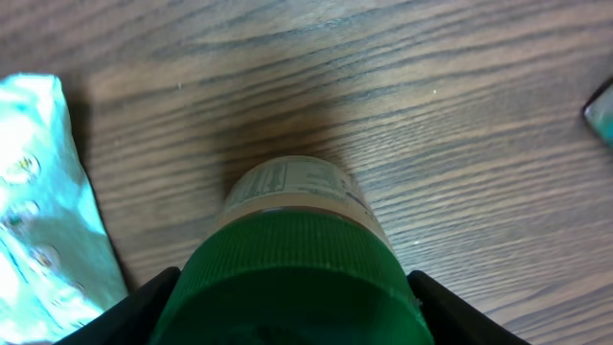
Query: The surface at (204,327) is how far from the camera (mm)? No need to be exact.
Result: 66 millimetres
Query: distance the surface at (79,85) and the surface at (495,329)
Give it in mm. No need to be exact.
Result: 162 millimetres
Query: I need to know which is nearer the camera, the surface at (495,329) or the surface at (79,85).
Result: The surface at (495,329)
